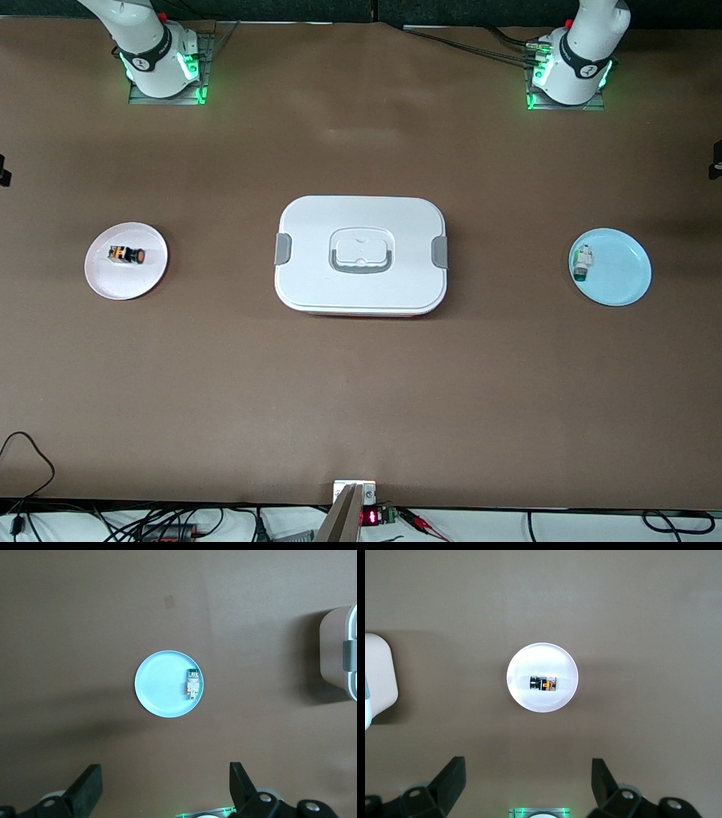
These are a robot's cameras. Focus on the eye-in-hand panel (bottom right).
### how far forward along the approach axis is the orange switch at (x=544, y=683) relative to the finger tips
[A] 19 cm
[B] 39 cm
[B] 39 cm

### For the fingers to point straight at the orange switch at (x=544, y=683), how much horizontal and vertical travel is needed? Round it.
right 1 cm; up 2 cm

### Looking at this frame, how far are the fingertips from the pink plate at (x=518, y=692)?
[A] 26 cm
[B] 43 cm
[B] 43 cm

